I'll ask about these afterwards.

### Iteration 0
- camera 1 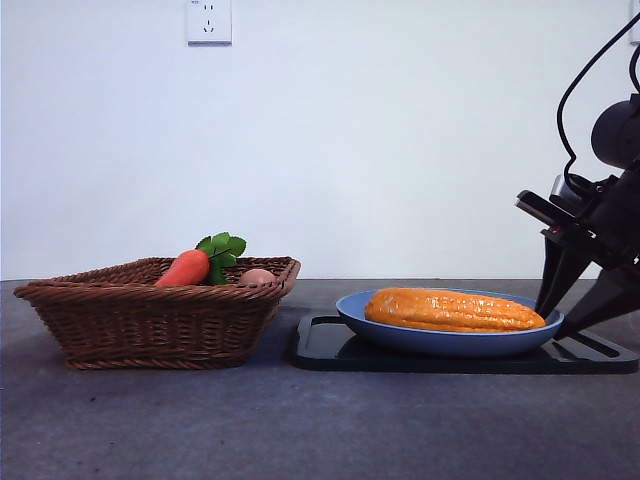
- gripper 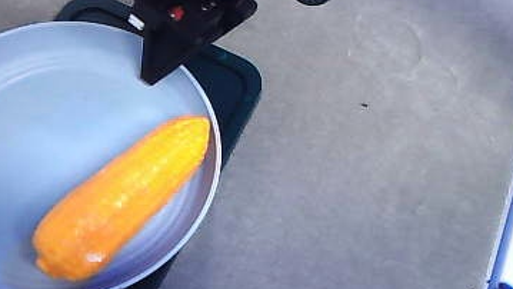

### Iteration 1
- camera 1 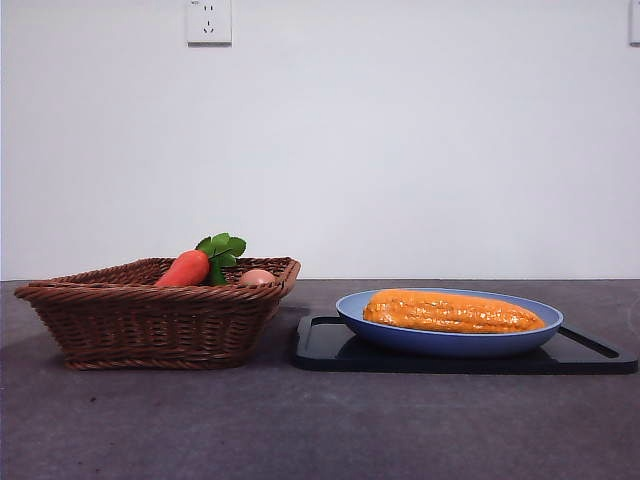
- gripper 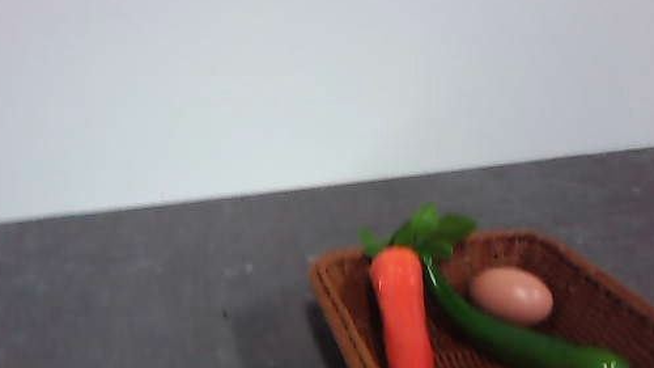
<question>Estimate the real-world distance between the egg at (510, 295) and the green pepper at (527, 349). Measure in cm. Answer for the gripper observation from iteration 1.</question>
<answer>5.5</answer>
